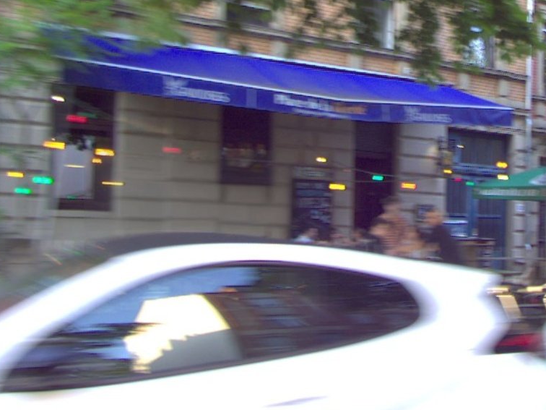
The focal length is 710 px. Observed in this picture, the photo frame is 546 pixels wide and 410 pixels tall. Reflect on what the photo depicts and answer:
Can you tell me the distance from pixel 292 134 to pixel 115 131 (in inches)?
143

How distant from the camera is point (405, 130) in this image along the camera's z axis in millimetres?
16658

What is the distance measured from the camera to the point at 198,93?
12.2 meters

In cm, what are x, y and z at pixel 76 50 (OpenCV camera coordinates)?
(-269, -207, 1061)

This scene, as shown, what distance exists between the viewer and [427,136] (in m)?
16.9

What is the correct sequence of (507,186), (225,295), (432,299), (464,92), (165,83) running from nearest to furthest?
(225,295) → (432,299) → (165,83) → (507,186) → (464,92)

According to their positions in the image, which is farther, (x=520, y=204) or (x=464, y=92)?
(x=520, y=204)

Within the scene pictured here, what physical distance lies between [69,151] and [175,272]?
43.5ft

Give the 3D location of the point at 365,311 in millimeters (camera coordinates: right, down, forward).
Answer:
(435, 473, 3256)

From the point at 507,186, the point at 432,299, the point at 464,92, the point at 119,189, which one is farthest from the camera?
the point at 464,92

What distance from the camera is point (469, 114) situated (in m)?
14.2

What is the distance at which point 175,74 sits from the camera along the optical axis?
39.6ft

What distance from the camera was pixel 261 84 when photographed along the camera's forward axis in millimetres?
12597

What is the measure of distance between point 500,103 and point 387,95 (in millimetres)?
2562

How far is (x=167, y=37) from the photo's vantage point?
481 cm

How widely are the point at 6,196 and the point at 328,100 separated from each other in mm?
5998

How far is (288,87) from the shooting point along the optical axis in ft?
42.4

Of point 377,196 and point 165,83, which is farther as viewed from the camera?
point 377,196

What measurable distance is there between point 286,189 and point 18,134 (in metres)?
5.37

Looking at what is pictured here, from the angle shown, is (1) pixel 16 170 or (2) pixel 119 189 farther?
(2) pixel 119 189

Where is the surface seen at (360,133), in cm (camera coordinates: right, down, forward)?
(206, -159, 1650)

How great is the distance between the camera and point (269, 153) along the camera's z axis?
1539 cm

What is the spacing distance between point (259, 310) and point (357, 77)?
42.1ft
